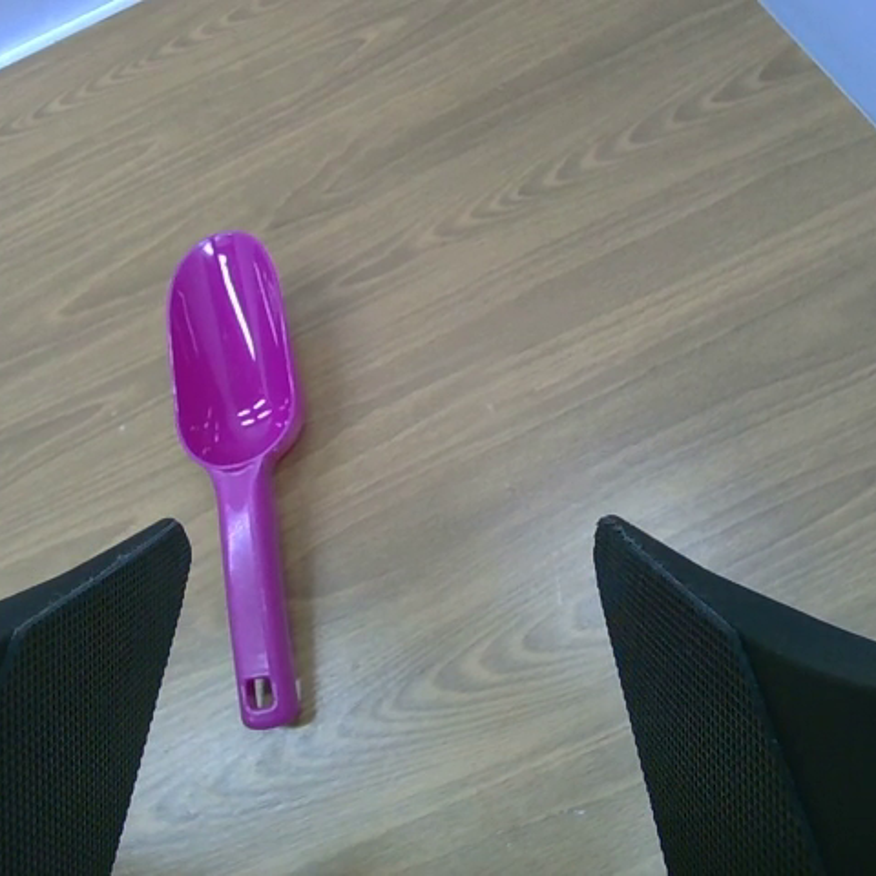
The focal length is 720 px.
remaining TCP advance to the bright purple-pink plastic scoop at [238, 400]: 16.2cm
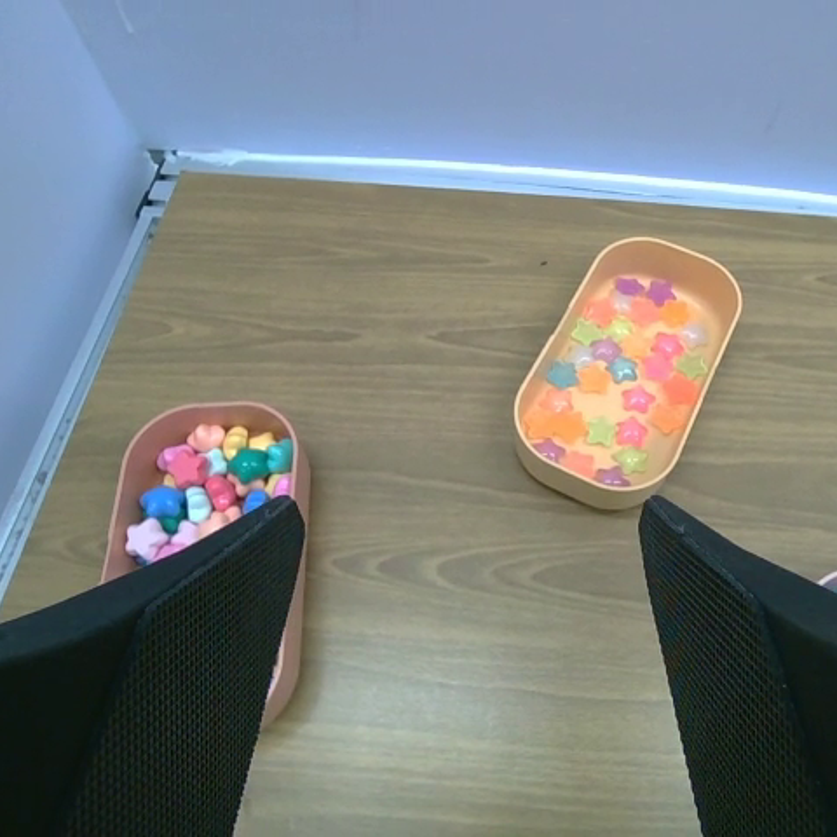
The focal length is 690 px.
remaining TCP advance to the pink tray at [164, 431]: 18.1cm
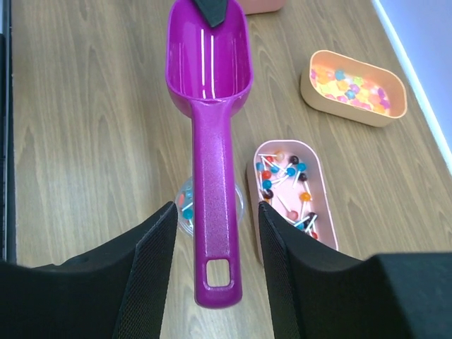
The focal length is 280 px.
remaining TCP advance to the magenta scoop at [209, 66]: 11.9cm
